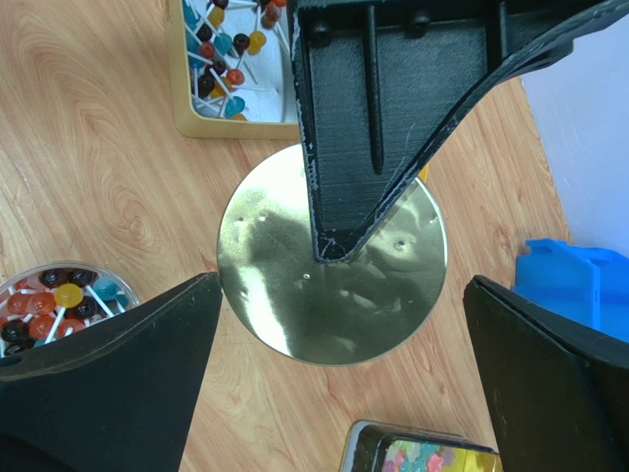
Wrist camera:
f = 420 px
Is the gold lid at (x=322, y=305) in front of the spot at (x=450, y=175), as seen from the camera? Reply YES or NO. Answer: YES
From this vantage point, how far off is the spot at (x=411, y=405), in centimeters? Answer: Maybe 44.4cm.
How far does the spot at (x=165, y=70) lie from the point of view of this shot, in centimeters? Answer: I'd estimate 34.2cm.
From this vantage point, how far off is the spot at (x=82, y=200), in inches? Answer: The spot at (x=82, y=200) sits about 12.2in away.
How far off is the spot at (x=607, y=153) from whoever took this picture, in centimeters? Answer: 53.0cm, roughly.
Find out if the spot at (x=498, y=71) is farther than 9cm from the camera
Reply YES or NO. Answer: YES
